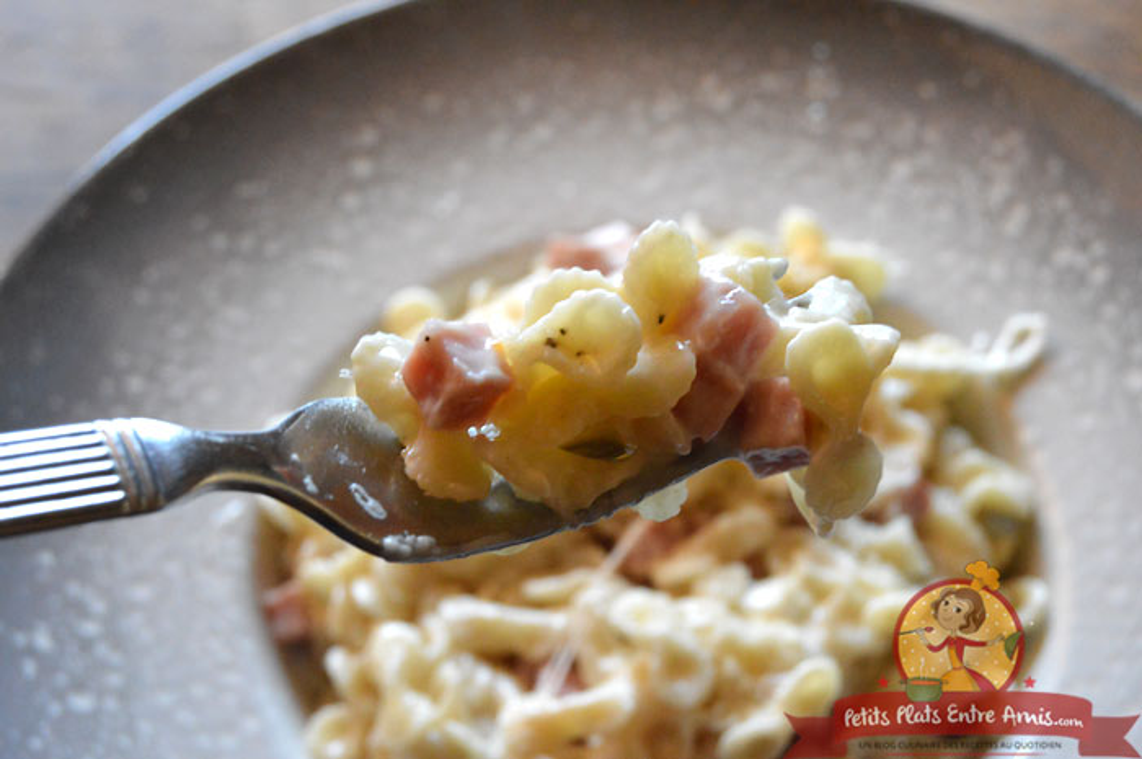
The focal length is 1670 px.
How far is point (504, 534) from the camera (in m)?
0.208
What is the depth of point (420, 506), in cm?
20.9
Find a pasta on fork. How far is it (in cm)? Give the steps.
Location: (632, 374)
Opposite edges: (358, 384), (891, 355)
Apparent size = sqrt((891 - 358)^2 + (384 - 355)^2) = 534 px
Physical size ≈ 6.4 cm
Distance from the camera = focal length * physical size / apparent size = 1670 * 6.4 / 534 = 20.0 cm
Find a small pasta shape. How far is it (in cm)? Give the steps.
Location: (583, 338)
Opposite edges: (506, 346), (641, 330)
Apparent size = sqrt((641 - 506)^2 + (346 - 330)^2) = 136 px
Physical size ≈ 1.6 cm
Distance from the camera = focal length * physical size / apparent size = 1670 * 1.6 / 136 = 19.6 cm
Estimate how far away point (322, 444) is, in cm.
21.3
